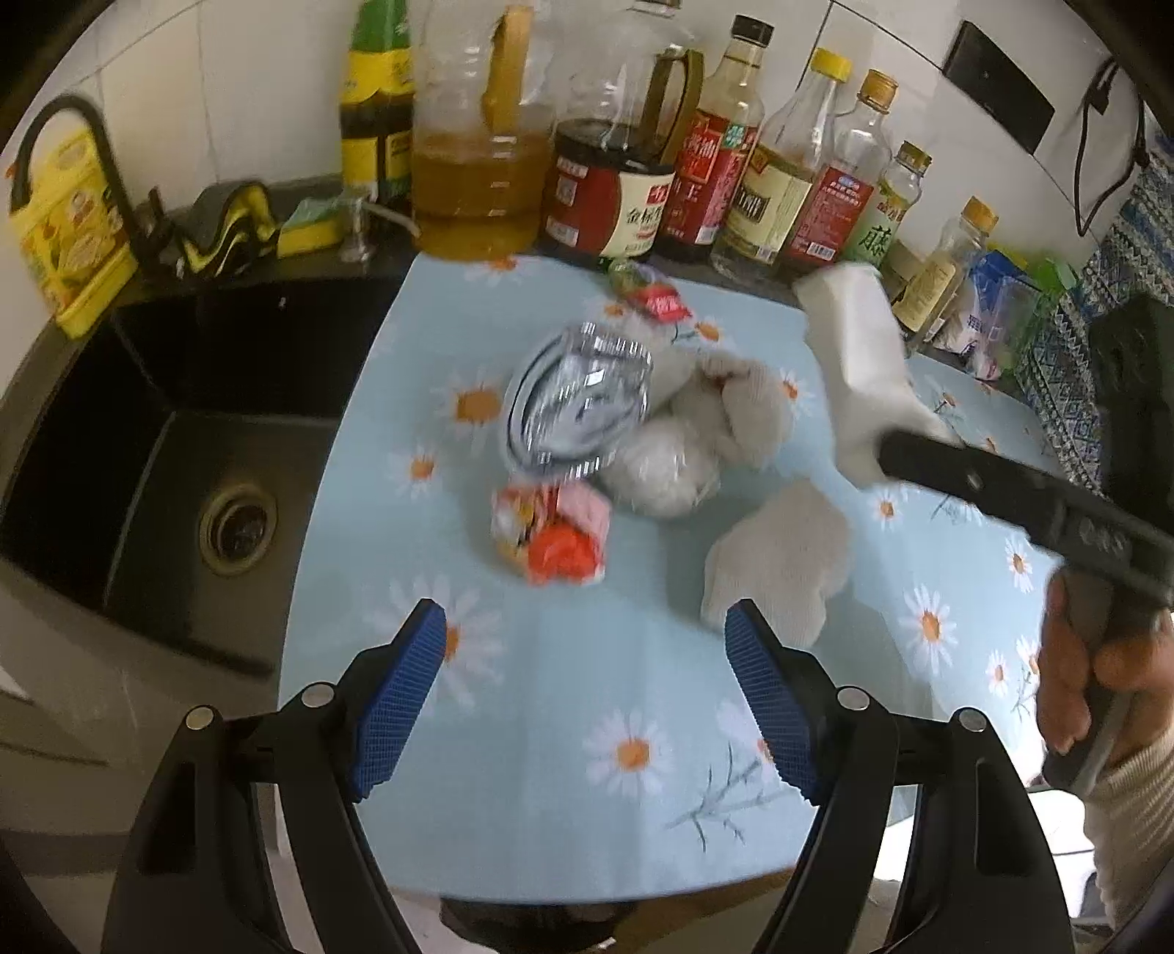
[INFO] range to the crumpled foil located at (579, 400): 0.172 m.
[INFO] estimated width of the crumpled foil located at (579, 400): 0.050 m.
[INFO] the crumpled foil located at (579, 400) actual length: 0.072 m.
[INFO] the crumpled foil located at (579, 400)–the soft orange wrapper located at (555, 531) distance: 0.054 m.
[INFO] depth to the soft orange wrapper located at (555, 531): 0.184 m.
